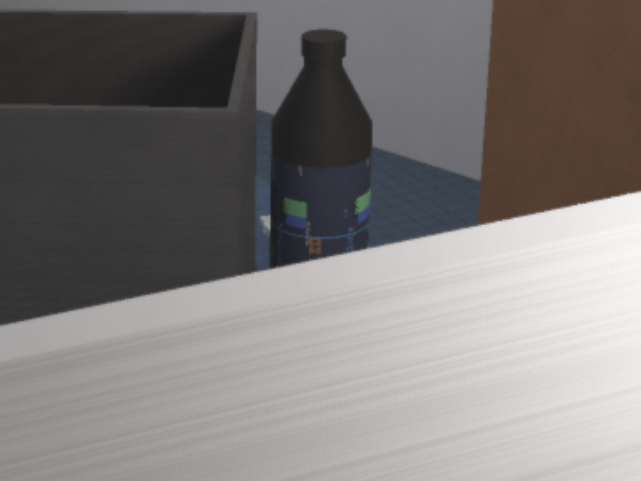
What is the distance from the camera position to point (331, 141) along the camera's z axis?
43.76 inches

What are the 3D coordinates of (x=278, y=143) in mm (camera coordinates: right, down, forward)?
(-29, -66, 1129)

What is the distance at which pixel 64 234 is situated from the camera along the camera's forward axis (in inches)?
37.45

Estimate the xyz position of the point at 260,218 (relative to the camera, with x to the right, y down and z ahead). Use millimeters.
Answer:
(-48, -18, 1325)

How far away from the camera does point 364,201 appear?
3.764ft

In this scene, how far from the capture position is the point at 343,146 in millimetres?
1116

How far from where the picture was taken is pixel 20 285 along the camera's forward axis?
96.5cm

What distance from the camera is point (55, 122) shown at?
3.031 ft

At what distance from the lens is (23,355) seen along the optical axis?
425mm

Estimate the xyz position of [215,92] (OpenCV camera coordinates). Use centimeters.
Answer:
(-7.1, -10.0, 111.9)

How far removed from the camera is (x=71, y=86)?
1119mm

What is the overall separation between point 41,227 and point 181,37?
212mm

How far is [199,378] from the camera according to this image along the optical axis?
0.45m
